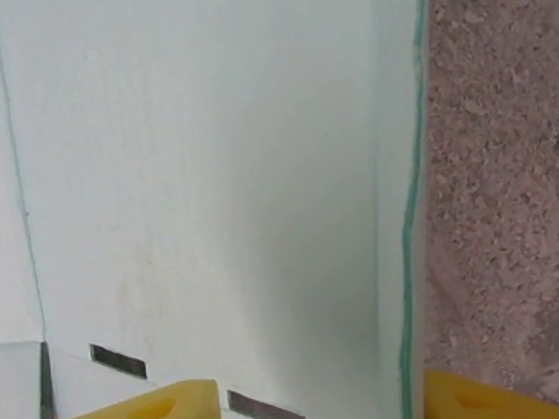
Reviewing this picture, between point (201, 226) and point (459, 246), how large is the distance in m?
0.081

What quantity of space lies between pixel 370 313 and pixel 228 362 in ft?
0.124

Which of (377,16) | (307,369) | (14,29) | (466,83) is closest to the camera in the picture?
(377,16)

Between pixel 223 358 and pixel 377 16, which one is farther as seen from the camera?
pixel 223 358

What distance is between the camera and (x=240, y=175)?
0.346 ft

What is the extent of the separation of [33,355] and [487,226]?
12.6cm

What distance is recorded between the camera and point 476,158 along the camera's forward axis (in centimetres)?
15.7

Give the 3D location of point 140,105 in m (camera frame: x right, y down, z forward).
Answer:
(-0.027, -0.020, 0.116)

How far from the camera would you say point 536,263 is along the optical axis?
166 millimetres

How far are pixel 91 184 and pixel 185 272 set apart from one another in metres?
0.030

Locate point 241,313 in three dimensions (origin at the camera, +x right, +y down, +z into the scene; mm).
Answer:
(-7, 20, 115)

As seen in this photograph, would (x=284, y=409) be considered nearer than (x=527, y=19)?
Yes

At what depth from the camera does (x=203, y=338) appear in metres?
0.124

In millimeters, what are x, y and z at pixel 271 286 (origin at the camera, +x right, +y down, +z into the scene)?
(-1, 14, 108)

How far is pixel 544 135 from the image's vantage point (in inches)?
6.11

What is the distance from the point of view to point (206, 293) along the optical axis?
120 millimetres

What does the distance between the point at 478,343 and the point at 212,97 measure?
11.4 cm

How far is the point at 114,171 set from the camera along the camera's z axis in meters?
0.125

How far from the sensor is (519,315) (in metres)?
0.171

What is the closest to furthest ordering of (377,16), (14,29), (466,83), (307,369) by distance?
(377,16), (307,369), (14,29), (466,83)

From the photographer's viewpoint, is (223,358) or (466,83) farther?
(466,83)

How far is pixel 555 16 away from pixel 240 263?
10.3cm

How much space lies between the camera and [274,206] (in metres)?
0.103
